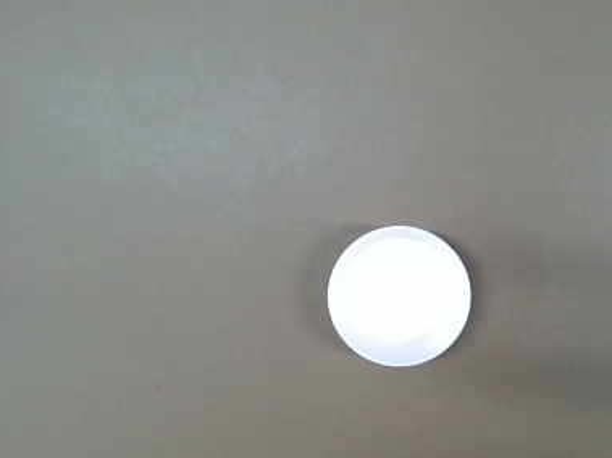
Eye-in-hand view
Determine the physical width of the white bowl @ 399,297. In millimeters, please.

126 mm

